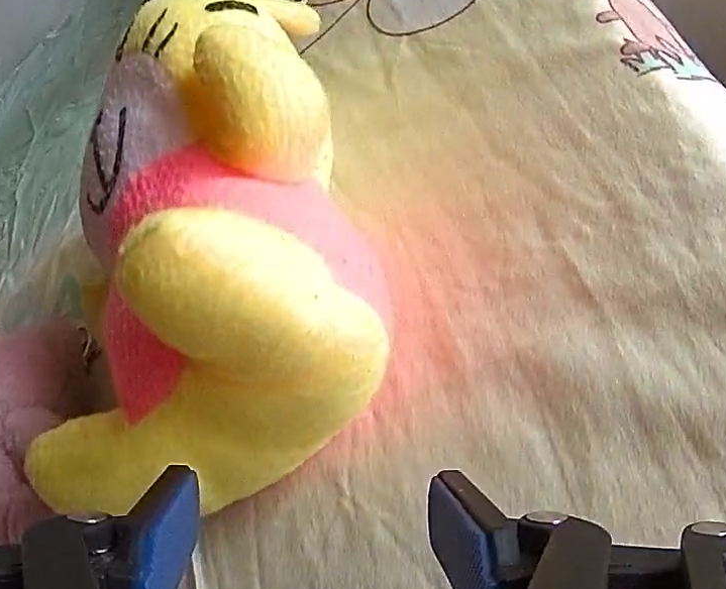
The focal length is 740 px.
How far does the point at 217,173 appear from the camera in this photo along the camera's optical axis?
19.3cm

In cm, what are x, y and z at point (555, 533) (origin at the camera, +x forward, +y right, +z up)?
(9.4, 2.6, -3.1)

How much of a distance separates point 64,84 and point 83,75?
0.093 ft

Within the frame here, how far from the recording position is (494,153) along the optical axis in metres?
0.233

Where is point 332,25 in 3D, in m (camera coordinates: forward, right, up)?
(0.322, -0.012, 0.120)

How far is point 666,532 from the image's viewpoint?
0.502 ft

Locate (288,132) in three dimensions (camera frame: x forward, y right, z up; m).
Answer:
(0.190, -0.019, 0.042)

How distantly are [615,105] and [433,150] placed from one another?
0.065m

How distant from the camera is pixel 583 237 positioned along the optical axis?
200 mm

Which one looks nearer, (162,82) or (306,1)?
(162,82)

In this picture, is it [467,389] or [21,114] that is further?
[21,114]

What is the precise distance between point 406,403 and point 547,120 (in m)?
0.097

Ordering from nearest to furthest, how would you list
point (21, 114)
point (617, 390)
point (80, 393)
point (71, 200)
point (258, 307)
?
point (258, 307) → point (617, 390) → point (80, 393) → point (71, 200) → point (21, 114)

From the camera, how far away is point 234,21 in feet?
0.645

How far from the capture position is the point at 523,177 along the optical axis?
22.2 cm

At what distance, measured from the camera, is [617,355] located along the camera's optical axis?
18.0 centimetres

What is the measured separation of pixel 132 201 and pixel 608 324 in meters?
0.134

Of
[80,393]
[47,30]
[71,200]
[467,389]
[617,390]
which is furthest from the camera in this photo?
[47,30]

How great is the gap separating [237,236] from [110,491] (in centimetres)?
9.0

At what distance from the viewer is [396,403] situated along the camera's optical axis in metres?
0.213

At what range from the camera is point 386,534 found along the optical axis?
0.640ft

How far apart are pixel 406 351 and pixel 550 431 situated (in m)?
0.054
